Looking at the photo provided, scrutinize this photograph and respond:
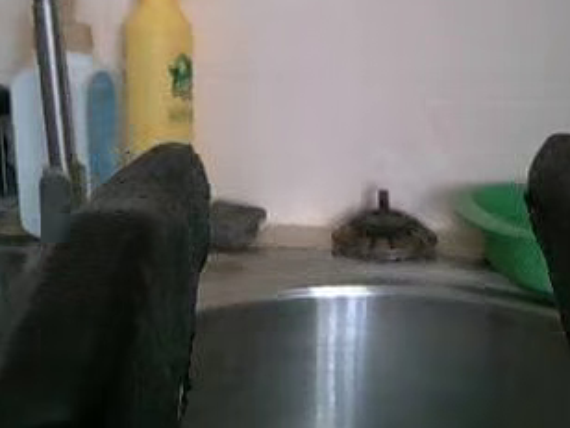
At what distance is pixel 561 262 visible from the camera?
0.09 m

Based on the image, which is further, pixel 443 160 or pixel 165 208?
pixel 443 160

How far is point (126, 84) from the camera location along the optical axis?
52.8cm

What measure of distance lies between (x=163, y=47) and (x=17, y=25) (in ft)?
0.43

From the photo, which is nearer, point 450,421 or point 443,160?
point 450,421

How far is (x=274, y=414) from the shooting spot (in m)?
0.47

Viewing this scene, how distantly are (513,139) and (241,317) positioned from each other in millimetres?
238

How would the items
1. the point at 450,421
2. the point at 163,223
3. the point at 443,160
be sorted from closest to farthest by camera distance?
the point at 163,223 < the point at 450,421 < the point at 443,160

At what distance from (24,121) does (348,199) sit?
0.24m

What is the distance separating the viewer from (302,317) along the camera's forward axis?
0.47m

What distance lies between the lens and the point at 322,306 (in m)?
0.48

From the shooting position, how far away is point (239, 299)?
18.65 inches

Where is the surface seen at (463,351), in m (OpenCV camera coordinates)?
(0.108, 0.082, 0.464)

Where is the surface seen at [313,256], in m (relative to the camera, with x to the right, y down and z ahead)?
(0.020, 0.028, 0.525)

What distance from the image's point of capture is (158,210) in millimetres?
78

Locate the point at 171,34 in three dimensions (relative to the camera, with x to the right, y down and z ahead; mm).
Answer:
(-80, -126, 515)

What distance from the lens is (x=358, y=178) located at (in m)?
0.56

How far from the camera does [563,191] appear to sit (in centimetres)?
9.0

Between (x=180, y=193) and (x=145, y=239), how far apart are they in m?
0.01

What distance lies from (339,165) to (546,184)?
465mm

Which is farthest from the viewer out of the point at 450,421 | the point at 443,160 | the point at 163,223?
the point at 443,160

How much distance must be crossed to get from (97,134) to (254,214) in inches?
4.90

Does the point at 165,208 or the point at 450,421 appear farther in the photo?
the point at 450,421
